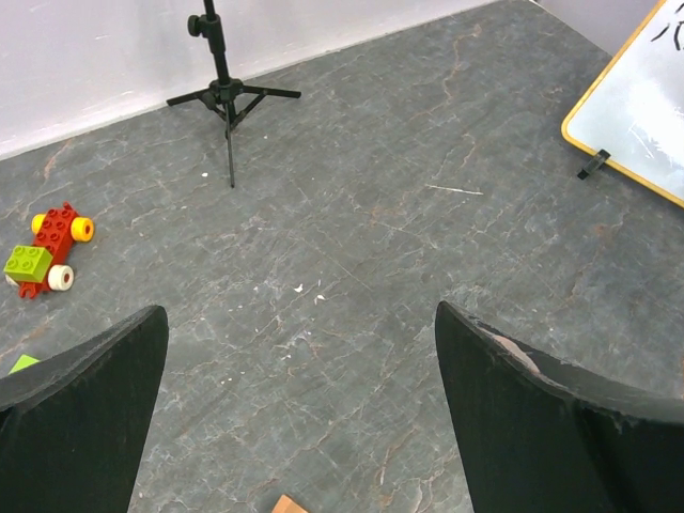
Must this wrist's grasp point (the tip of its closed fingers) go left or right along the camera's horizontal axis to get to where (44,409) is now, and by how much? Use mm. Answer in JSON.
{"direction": "left", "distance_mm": 37}

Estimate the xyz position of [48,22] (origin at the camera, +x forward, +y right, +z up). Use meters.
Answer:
(0.511, -0.343, 0.274)

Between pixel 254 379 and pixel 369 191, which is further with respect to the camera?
pixel 369 191

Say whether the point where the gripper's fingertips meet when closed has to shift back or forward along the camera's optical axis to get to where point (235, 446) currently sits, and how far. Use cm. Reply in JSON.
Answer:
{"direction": "forward", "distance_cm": 25.7}

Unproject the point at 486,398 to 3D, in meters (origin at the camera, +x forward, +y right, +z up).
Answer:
(0.110, 0.033, -0.033)

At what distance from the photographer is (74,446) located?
0.275ft

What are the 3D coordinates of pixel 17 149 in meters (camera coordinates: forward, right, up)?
(0.580, -0.433, 0.144)

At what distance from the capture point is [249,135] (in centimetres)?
61.1

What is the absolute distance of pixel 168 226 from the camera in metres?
0.53

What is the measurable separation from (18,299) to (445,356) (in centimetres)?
50.0

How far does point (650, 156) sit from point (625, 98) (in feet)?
0.24

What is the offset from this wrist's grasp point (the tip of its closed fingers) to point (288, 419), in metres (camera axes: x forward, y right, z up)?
(0.272, -0.036, -0.130)

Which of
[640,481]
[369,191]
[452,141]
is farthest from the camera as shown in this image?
[452,141]

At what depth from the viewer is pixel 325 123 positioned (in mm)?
628

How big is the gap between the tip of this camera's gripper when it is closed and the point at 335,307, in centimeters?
33.6

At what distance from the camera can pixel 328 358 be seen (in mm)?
453

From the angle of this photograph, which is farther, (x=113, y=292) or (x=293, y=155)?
(x=293, y=155)

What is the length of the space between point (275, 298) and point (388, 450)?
0.18 metres

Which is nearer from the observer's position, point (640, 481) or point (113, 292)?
point (640, 481)

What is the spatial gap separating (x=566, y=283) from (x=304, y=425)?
1.036 ft

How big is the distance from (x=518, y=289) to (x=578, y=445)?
1.499ft

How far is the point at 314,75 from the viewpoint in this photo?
68.2 cm

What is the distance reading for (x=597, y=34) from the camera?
783mm

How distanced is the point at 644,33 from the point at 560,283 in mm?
314

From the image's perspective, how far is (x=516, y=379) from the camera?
0.311 feet

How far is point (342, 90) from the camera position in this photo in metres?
0.67

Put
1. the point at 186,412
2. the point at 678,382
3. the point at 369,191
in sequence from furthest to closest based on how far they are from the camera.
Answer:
the point at 369,191 → the point at 678,382 → the point at 186,412
